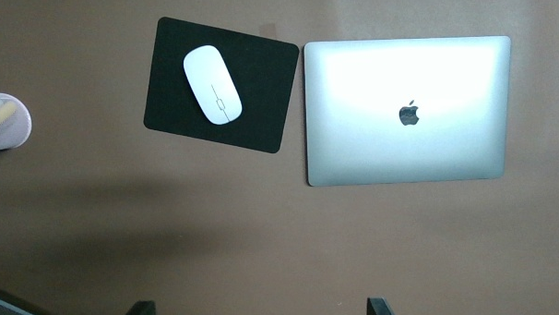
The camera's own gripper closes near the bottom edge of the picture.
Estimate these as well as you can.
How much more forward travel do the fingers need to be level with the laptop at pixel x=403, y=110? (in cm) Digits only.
37.6
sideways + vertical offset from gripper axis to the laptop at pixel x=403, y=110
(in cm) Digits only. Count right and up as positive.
[18.3, 12.1]
